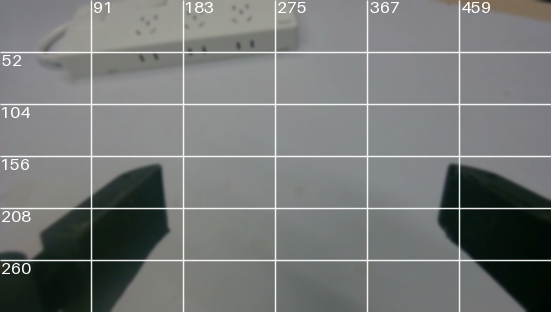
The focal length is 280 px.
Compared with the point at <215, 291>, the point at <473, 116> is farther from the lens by 61 mm.
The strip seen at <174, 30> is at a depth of 254 mm.
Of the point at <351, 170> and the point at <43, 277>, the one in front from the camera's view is the point at <43, 277>.
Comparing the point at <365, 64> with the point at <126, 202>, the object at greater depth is the point at <365, 64>.
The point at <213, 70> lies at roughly 255 mm from the camera.
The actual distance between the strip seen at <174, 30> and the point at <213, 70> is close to 51 mm.
